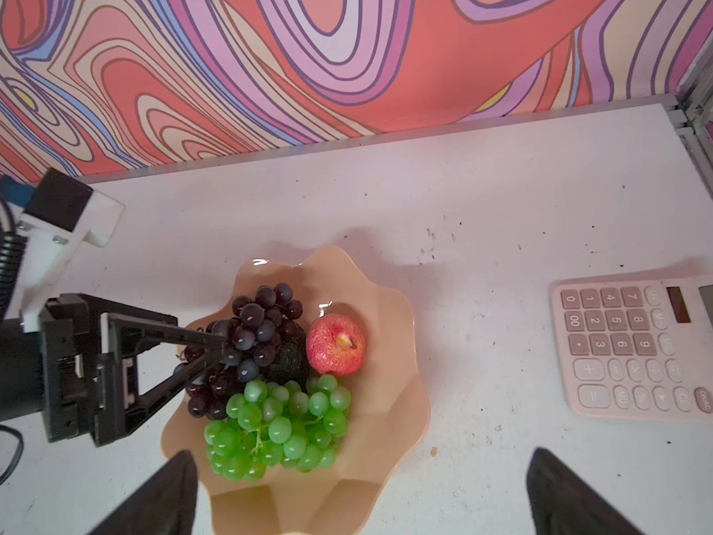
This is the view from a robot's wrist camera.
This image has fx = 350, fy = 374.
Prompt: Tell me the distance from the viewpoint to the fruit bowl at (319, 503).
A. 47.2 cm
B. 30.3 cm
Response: B

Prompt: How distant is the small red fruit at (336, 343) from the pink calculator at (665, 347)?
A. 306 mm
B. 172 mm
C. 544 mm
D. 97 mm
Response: A

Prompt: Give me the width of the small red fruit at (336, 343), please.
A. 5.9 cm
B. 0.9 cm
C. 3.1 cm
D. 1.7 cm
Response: A

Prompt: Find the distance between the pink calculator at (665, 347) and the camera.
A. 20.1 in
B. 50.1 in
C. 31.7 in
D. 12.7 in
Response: D

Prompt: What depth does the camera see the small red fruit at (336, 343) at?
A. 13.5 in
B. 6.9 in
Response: A

